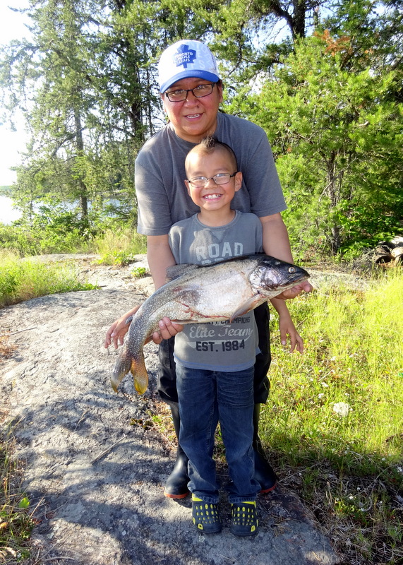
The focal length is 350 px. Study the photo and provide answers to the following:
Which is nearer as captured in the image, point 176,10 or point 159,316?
point 159,316

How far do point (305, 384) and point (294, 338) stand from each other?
1.09 metres

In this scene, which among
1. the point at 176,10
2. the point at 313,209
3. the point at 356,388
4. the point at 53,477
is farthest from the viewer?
the point at 176,10

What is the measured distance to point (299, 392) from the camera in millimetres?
3100

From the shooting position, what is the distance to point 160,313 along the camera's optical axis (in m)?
2.01

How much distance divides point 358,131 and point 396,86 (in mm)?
2118

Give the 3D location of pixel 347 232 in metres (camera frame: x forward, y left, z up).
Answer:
(7.58, -3.15, 1.09)

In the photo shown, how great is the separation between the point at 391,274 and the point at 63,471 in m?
5.83

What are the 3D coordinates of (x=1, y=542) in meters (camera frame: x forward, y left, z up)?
(1.97, 1.12, -1.45)

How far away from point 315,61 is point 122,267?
5727 mm

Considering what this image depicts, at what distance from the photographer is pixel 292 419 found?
2.80m

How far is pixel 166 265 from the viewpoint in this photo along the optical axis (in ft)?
7.66

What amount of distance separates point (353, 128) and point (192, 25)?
354 inches

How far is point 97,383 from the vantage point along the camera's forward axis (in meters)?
3.46

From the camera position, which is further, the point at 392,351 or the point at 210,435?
the point at 392,351

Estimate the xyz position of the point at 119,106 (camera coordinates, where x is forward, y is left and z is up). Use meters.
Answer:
(13.48, 3.14, 6.74)

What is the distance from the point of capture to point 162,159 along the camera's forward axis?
7.63 feet

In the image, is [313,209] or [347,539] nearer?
[347,539]

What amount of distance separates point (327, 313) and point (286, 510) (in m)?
2.82

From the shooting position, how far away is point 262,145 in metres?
2.28

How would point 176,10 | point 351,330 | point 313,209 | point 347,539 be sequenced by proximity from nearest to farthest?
point 347,539 → point 351,330 → point 313,209 → point 176,10

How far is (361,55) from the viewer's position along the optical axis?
7.03m

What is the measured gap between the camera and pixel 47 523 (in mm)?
2129
